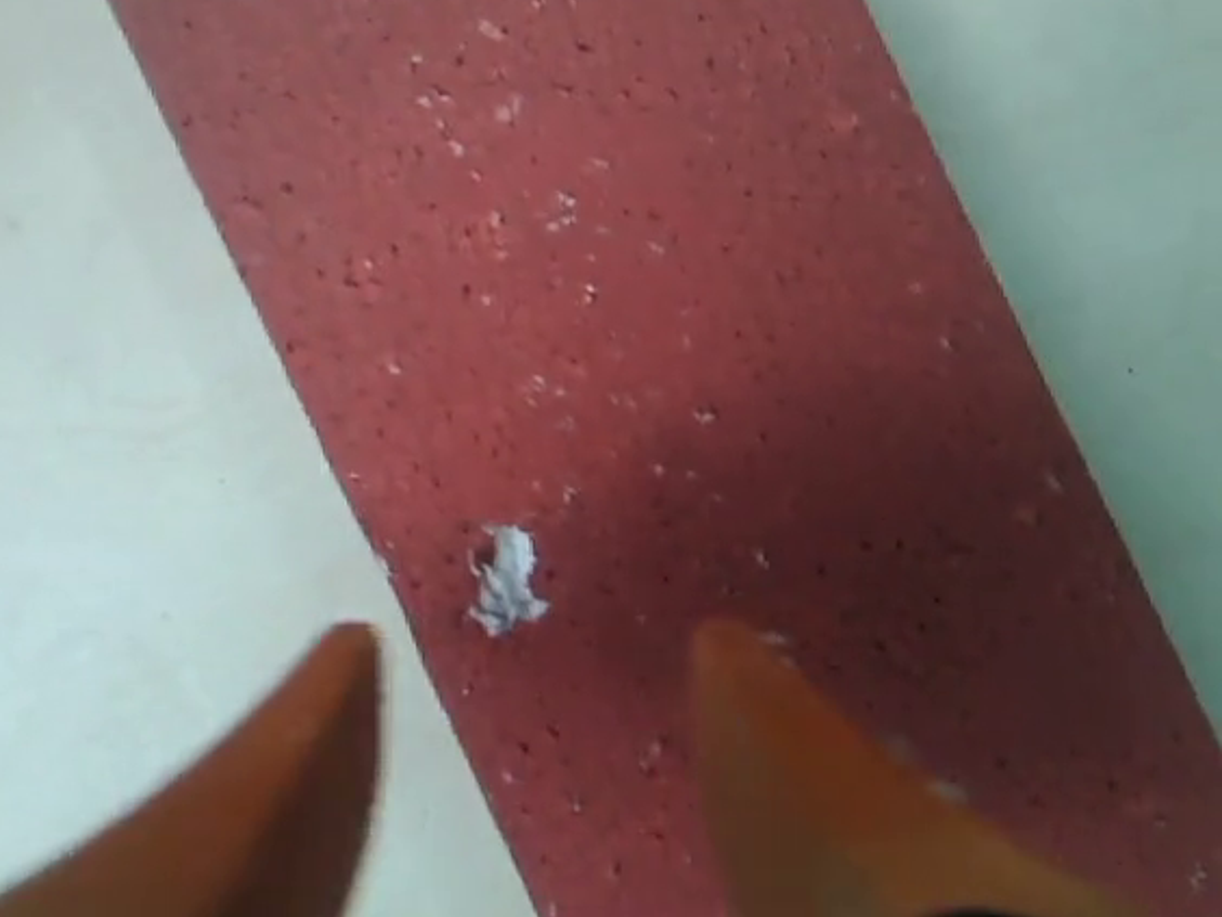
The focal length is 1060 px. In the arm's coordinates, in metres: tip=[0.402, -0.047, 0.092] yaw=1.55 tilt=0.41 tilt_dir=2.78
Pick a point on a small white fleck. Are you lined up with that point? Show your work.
Small white fleck: at (505, 579)
Spot straight below the gripper: (491, 632)
Error right in the picture ≈ 0.002 m
Error up in the picture ≈ 0.008 m
Picture right, in the arm's axes = (cos(yaw), sin(yaw)) = (cos(1.55), sin(1.55)) = (0.021, 1.000)
Picture up, in the arm's axes = (-sin(yaw), cos(yaw)) = (-1.000, 0.021)
Move = error right · picture right + error up · picture up = 0.002 · (0.021, 1.000) + 0.008 · (-1.000, 0.021) = (-0.008, 0.002) m
Goal = tip + move = (0.402, -0.047) + (-0.008, 0.002) = (0.394, -0.045) m
Length of the move = √((-0.008)² + 0.002²) = 0.008 m
Lined up (within 0.02 m)? 0.008 < 0.02, so yes
